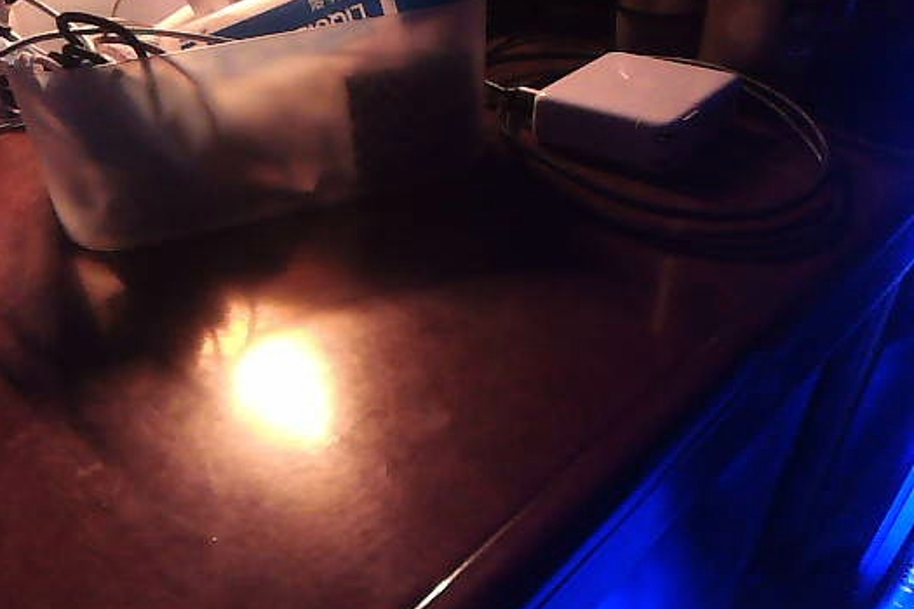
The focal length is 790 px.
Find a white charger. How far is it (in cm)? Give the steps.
Position in the image: (629, 110)
Edge pixels: (537, 92), (720, 128)
Span in pixels = √((720 − 537)² + (128 − 92)²) = 187 px
Actual span ≈ 9.3 cm
Distance from the camera = focal length × actual span / span in pixels = 790 × 9.3 / 187 = 39.3 cm
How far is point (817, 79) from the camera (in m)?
0.439
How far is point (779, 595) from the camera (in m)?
0.969
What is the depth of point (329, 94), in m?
0.362
